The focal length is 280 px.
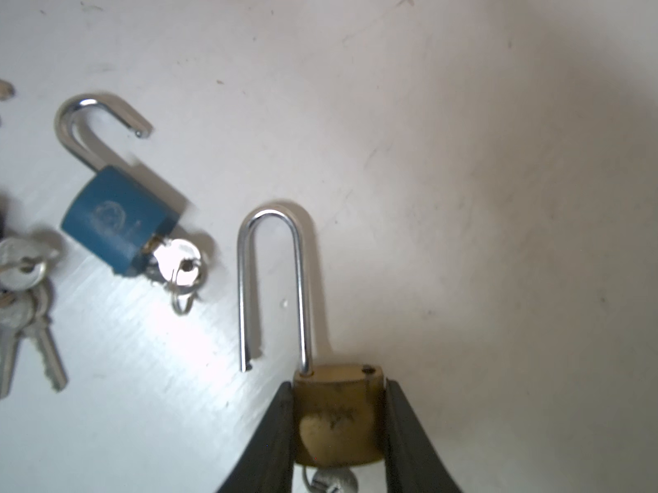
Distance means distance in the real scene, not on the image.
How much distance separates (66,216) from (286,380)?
0.09 metres

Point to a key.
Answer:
[334, 480]

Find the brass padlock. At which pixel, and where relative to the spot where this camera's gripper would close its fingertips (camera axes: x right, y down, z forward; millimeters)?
[339, 420], offset (0, 3, -7)

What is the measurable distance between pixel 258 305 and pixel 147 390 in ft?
0.16

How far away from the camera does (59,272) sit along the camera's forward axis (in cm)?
10.0

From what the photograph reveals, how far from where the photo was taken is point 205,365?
0.10 meters

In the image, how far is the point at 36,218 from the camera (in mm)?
99

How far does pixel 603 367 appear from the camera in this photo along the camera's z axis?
10.6 cm

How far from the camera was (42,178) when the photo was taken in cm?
9.8

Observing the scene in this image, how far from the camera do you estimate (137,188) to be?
91 millimetres

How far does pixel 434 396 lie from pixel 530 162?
3.60 inches

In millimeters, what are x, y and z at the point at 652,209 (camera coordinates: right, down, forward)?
(129, -14, 104)

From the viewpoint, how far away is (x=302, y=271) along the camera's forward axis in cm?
10.1

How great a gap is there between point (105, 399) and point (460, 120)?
0.523 feet

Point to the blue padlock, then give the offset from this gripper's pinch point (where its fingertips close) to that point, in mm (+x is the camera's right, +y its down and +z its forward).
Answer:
[119,220], offset (-68, -56, -7)

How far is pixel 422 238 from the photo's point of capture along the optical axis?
0.336 ft

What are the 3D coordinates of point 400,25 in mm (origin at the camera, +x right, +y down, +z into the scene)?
(26, -76, 99)
